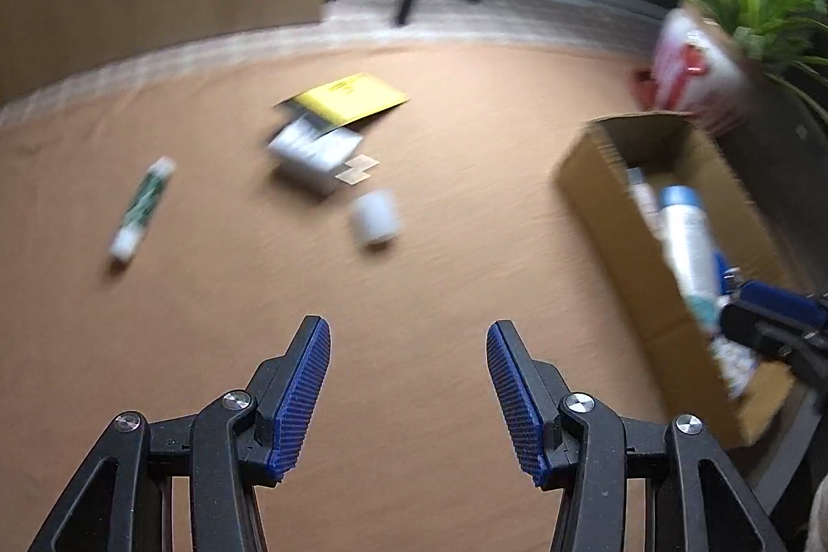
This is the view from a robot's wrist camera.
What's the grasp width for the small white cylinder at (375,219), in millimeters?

roughly 31 mm

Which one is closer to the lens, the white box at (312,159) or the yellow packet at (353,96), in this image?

the white box

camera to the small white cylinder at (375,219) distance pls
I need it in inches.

roughly 9.4 in

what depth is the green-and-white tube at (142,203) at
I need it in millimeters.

roughly 208 mm

